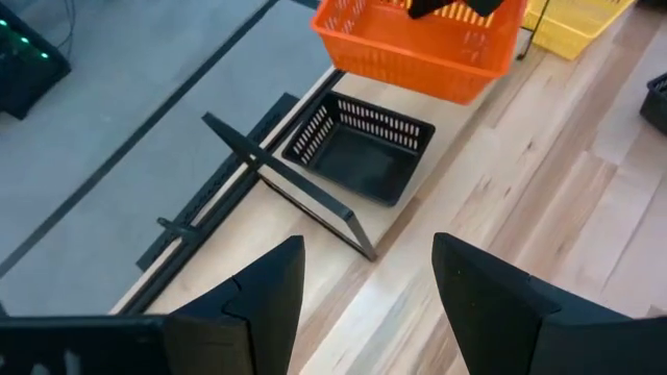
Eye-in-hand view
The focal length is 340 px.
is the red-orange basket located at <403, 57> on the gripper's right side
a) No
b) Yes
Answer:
b) Yes
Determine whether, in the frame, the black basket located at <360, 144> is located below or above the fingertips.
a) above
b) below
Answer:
a) above
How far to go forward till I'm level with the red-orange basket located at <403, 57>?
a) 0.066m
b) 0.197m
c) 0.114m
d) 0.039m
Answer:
b) 0.197m
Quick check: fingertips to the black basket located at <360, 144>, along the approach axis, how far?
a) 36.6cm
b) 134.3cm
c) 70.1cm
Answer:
a) 36.6cm
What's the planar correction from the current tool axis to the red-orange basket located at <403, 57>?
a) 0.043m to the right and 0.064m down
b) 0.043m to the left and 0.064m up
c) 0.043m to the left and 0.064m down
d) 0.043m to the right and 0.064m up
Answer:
d) 0.043m to the right and 0.064m up
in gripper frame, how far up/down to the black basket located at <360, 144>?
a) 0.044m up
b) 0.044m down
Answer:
b) 0.044m down
